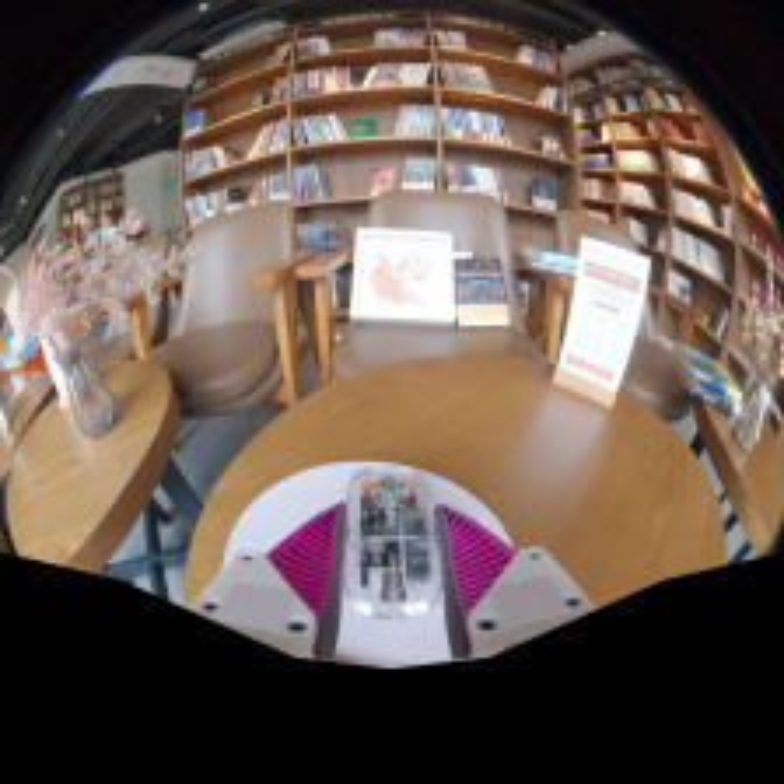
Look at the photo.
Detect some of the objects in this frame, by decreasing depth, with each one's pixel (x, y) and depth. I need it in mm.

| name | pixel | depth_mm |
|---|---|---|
| dark book | [544, 190] | 1471 |
| white picture frame | [400, 274] | 863 |
| brown leather chair | [474, 222] | 860 |
| dark book | [477, 281] | 844 |
| brown leather chair | [232, 348] | 772 |
| white sign stand | [610, 288] | 312 |
| white round placemat | [281, 509] | 246 |

